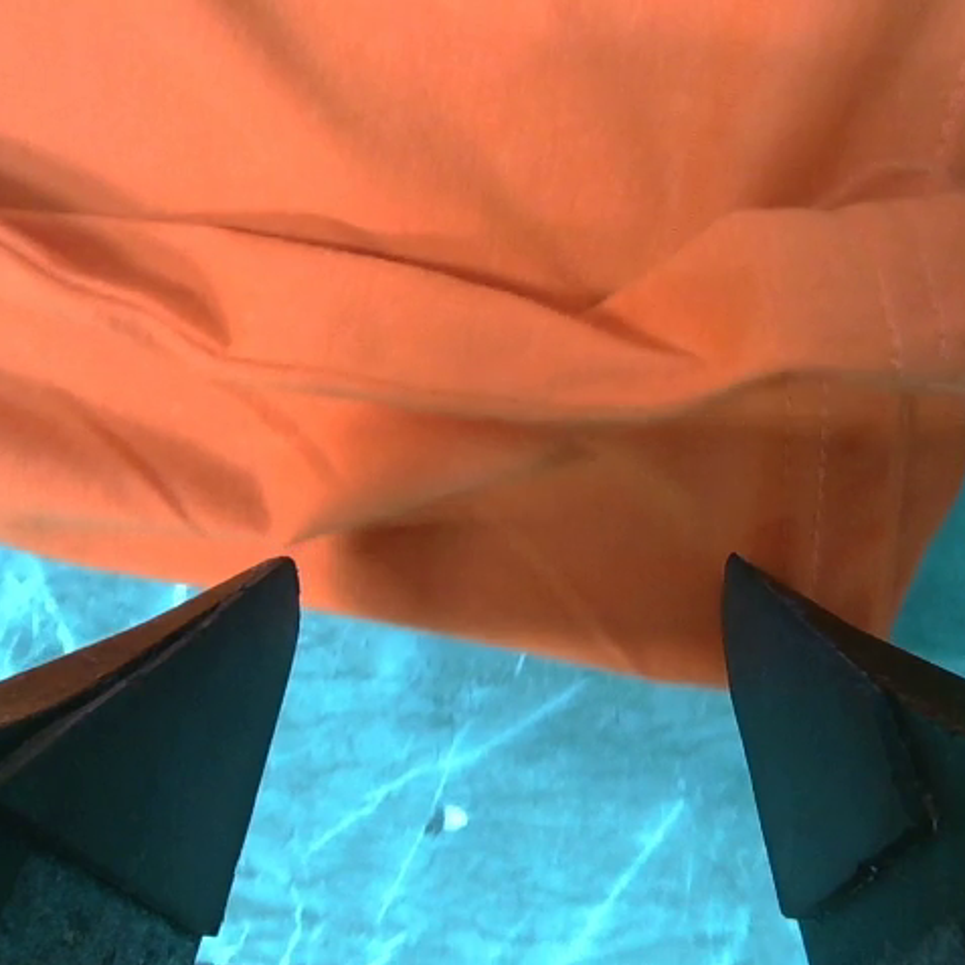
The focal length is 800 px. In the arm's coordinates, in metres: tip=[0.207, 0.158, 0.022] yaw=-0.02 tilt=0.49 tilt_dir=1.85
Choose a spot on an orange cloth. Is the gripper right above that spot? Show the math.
Orange cloth: at (506, 312)
Spot straight below the gripper: (518, 547)
Offset right in the image ≈ -0.001 m
Offset up in the image ≈ 0.048 m
Image right, in the arm's axes = (cos(yaw), sin(yaw)) = (cos(-0.02), sin(-0.02)) = (1.000, -0.020)
Image up, in the arm's axes = (-sin(yaw), cos(yaw)) = (0.020, 1.000)
Move = offset right · image right + offset up · image up = -0.001 · (1.000, -0.020) + 0.048 · (0.020, 1.000) = (0.000, 0.048) m
Target = tip + move = (0.207, 0.158) + (0.000, 0.048) = (0.207, 0.206) m
Distance to move = √(0.000² + 0.048²) = 0.048 m
Lined up (within 0.02 m)? 0.048 ≥ 0.02, so no
